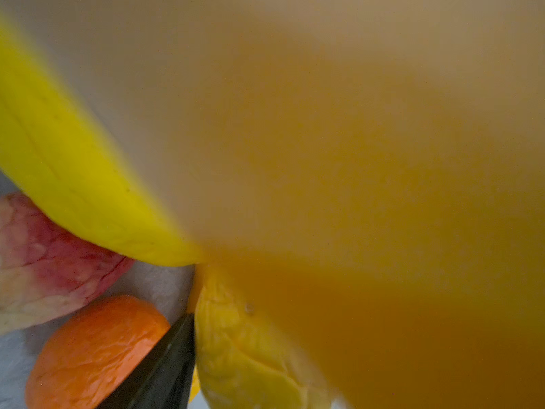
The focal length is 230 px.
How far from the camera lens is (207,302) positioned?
0.261 ft

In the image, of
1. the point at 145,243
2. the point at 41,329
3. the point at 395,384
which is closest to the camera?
the point at 395,384

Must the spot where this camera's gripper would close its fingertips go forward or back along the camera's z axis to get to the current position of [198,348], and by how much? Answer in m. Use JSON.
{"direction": "back", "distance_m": 0.019}

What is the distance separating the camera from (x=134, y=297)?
127mm

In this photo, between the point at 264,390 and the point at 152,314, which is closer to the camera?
the point at 264,390

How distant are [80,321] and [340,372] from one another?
113mm

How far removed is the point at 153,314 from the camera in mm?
122

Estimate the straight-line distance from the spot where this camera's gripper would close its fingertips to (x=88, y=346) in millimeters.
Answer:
77

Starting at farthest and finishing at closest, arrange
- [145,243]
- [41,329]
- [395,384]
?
1. [41,329]
2. [145,243]
3. [395,384]

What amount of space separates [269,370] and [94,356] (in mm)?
82

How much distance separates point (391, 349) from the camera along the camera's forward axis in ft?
0.308

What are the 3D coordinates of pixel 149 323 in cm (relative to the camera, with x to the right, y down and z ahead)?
(-6.2, 5.6, 11.6)

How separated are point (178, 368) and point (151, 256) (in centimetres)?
3.9

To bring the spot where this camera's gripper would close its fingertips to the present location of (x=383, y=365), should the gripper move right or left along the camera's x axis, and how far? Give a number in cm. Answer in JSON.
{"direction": "right", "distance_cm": 3.6}

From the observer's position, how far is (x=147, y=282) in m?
0.137

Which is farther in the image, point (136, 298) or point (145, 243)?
point (136, 298)

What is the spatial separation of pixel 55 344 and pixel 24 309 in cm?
2.9

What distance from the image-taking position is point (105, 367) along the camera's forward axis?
0.323ft

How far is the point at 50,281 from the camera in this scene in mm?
83

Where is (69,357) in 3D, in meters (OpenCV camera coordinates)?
(-0.084, 0.059, 0.095)

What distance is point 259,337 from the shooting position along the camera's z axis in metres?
0.070

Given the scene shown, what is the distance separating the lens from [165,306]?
0.145 meters

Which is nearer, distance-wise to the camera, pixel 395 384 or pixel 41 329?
pixel 395 384

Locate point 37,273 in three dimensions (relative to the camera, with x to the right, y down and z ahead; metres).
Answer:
(-0.084, 0.023, 0.081)

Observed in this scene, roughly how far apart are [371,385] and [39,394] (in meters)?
0.124

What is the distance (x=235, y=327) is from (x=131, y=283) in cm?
9.1

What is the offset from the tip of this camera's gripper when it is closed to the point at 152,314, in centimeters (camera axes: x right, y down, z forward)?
(-6.1, 0.6, 2.5)
